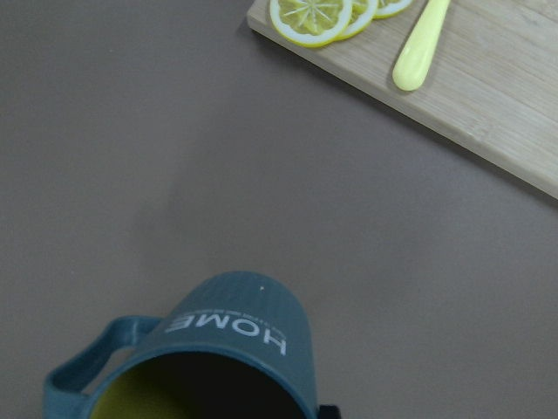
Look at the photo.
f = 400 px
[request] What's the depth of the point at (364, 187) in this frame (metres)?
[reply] 0.291 m
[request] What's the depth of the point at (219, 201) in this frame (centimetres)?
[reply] 29.3 cm
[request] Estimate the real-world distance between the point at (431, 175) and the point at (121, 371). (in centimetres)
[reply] 23.8 cm
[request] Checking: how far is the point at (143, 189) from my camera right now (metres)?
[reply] 0.296 m
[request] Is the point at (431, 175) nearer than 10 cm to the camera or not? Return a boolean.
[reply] false
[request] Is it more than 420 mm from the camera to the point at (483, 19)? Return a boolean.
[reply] false
